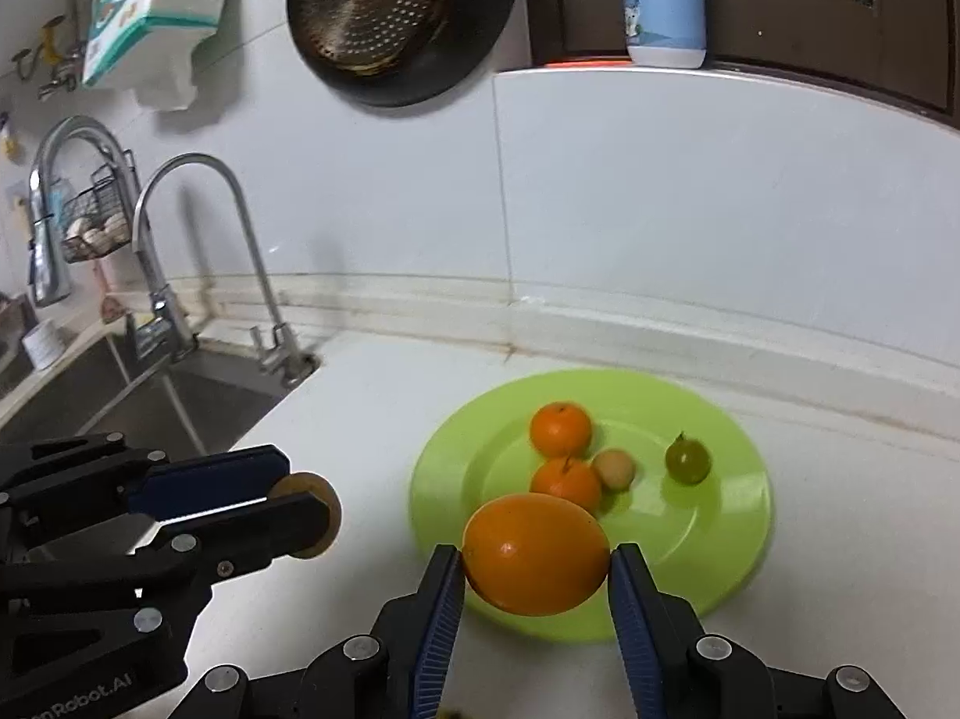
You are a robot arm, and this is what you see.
Input: For a grab at the centre of this view, which way should the robot correct to get the green plate @ [700, 537], right or left?
Output: right
Input: Left or right: which direction should I push the green plate @ [700, 537] to close its gap with the photo's centre line?
Output: left
